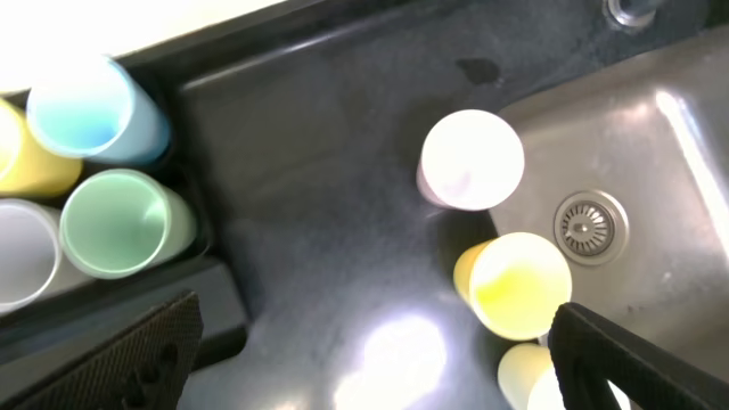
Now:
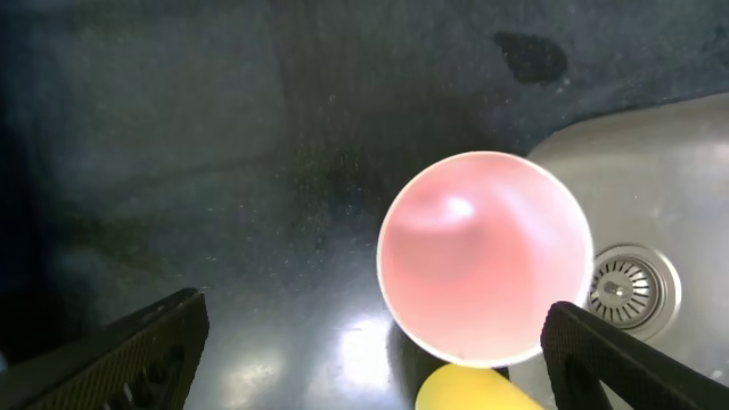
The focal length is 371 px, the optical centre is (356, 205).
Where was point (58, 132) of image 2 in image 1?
[216, 153]
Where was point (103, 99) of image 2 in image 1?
[240, 131]
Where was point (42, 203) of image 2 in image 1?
[213, 195]
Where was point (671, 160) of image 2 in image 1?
[570, 114]
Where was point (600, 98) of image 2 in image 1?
[523, 86]
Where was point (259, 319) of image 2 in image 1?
[352, 244]
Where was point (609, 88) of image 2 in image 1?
[526, 80]
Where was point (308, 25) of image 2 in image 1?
[350, 72]
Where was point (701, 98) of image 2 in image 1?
[577, 78]
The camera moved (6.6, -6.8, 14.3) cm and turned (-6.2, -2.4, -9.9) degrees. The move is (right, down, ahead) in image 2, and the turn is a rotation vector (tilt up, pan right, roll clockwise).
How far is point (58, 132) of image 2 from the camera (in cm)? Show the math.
Same point in image 1: (216, 153)
Lens distortion: small
Without the rotation = (216, 153) rotated by (6.2, 2.4, 9.9) degrees = (245, 90)
Parallax in x = 245 - 58 = 187 px
Pixels from centre = 245 - 356 = -111 px
Depth = (focal length · move right - pixels from centre · move ahead) / parallax = (371 · 6.6 - (-111) · 14.3) / 187 = (2448.6 - (-1587.3)) / 187 = 4035.9 / 187 = 21.6 cm
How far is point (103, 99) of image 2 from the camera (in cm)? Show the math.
Same point in image 1: (240, 131)
Lens distortion: small
Without the rotation = (240, 131) rotated by (6.2, 2.4, 9.9) degrees = (272, 71)
Parallax in x = 272 - 103 = 169 px
Pixels from centre = 272 - 356 = -84 px
Depth = (focal length · move right - pixels from centre · move ahead) / parallax = (371 · 6.6 - (-84) · 14.3) / 169 = (2448.6 - (-1201.2)) / 169 = 3649.8 / 169 = 21.6 cm
